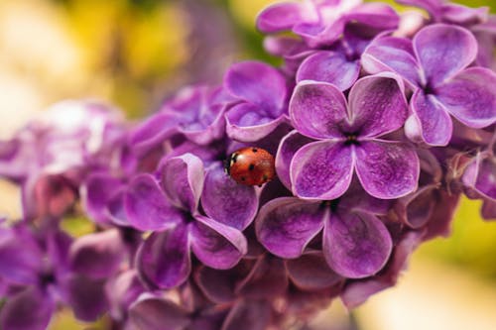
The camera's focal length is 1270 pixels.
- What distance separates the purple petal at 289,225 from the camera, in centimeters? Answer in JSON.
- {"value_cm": 17.3}
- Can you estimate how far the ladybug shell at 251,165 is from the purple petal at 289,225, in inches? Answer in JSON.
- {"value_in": 0.4}
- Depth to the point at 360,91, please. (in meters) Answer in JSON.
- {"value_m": 0.171}
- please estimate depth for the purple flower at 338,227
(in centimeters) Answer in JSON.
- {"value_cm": 17.4}
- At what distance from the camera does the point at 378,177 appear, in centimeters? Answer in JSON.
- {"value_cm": 17.0}
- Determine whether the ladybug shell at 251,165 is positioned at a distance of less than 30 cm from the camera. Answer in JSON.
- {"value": true}
